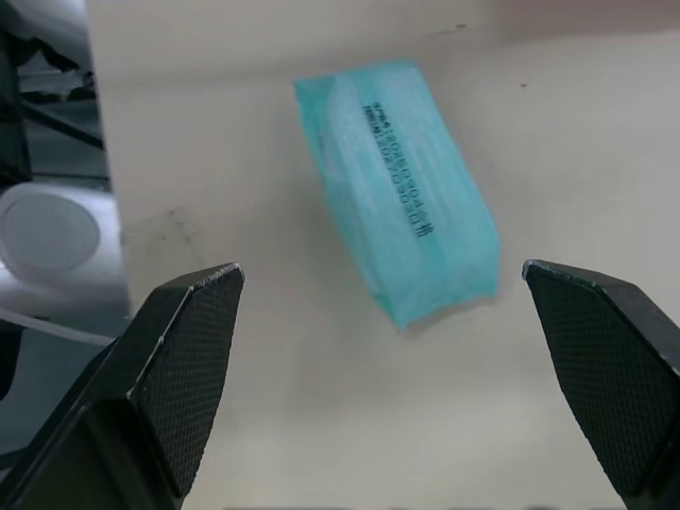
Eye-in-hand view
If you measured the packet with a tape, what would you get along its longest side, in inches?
3.5 inches
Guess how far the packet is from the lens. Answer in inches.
5.2 inches
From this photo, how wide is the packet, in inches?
1.9 inches
